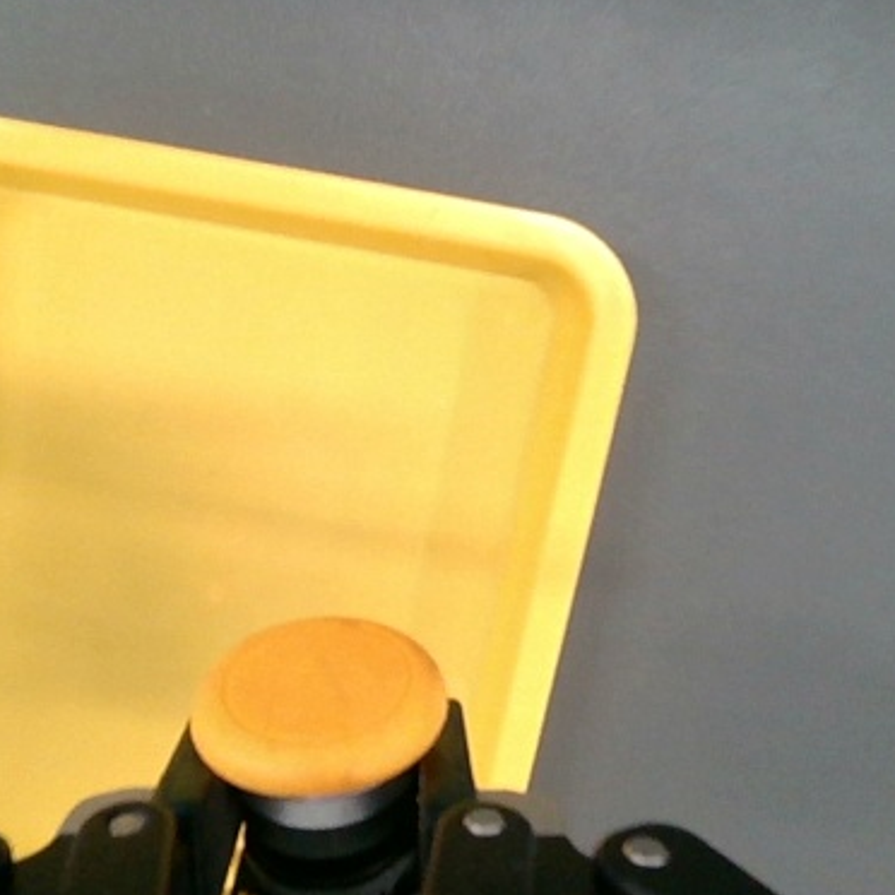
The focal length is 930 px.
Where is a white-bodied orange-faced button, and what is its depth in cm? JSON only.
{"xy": [318, 708], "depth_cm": 13.8}
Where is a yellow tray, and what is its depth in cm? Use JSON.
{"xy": [188, 398], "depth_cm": 35.2}
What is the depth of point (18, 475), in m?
0.363
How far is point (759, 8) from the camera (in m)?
0.315
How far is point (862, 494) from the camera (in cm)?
35.0
